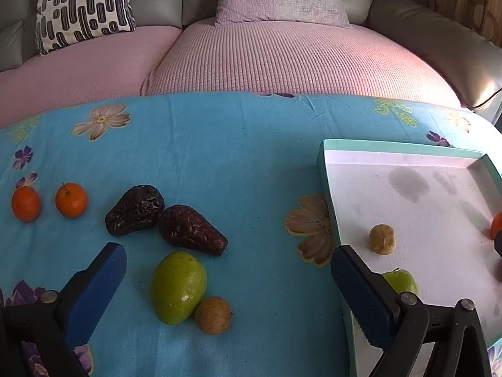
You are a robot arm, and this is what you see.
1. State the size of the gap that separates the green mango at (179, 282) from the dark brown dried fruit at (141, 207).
About 1.6in
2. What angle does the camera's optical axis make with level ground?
About 53°
